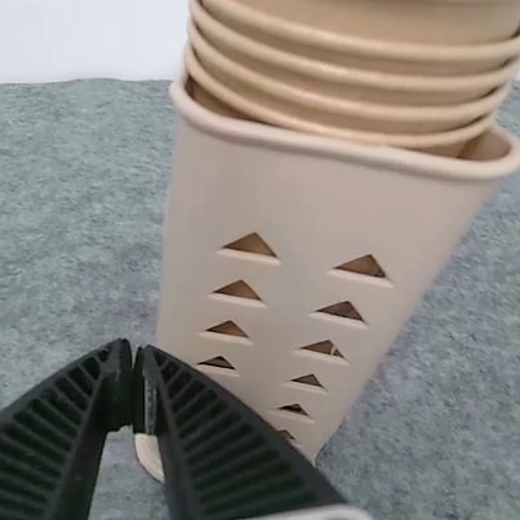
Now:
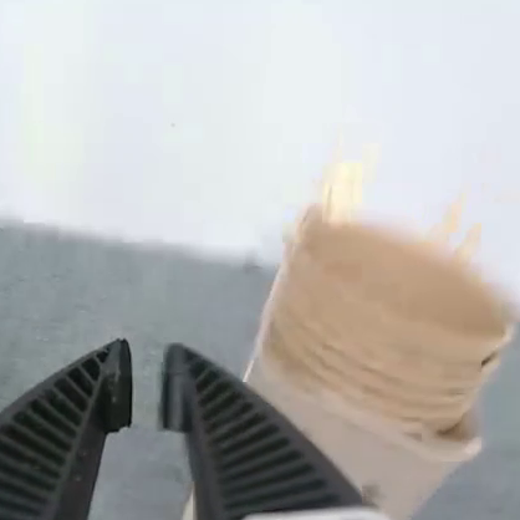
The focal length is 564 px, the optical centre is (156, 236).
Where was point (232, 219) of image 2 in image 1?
[170, 38]
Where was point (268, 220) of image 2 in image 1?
hidden
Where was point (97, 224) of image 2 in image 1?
[14, 77]
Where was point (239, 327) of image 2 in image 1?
hidden
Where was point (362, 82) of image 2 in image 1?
out of view
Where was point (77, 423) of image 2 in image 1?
on the gripper
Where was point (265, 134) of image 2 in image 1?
out of view
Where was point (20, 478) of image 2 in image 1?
on the gripper
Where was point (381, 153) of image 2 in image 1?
out of view
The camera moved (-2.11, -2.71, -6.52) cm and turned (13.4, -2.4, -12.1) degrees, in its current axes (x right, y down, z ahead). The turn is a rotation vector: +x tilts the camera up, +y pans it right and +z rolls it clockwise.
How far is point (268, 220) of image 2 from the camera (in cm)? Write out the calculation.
In image 1: hidden, so can't triangulate
Depth by eye: about 56.5 cm
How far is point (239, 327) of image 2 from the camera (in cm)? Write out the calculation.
In image 1: hidden, so can't triangulate
Depth by eye: about 41.9 cm
